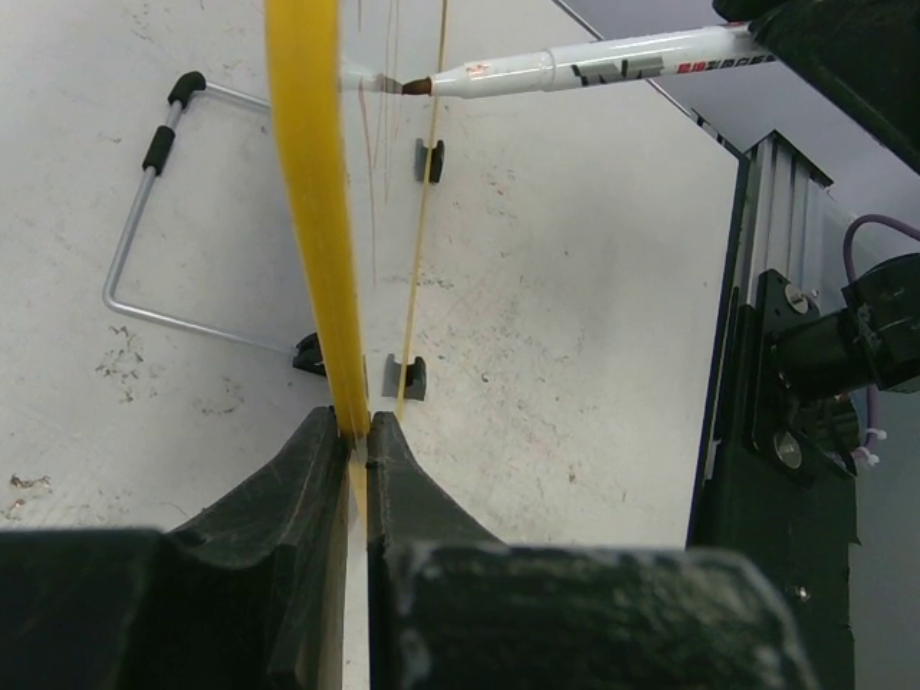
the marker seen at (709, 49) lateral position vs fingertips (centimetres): right by 8.4
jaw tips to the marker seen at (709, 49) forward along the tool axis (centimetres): 6.9
